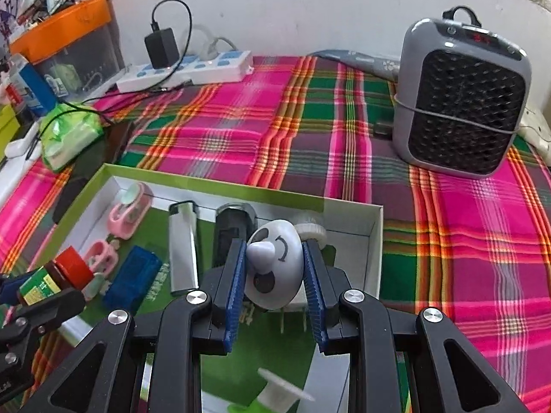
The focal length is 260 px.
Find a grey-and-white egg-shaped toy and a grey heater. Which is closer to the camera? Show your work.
Grey-and-white egg-shaped toy: pixel (274, 247), depth ≈ 11.5 cm
Grey heater: pixel (464, 80), depth ≈ 14.1 cm
Depths: 11.5 < 14.1
Closer to the camera: grey-and-white egg-shaped toy
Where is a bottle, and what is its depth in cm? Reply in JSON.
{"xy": [68, 270], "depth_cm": 11.7}
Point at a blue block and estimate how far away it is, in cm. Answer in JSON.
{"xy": [134, 278], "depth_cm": 15.2}
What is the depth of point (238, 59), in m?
0.37
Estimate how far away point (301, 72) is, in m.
0.37
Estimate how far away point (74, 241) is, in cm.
18.2
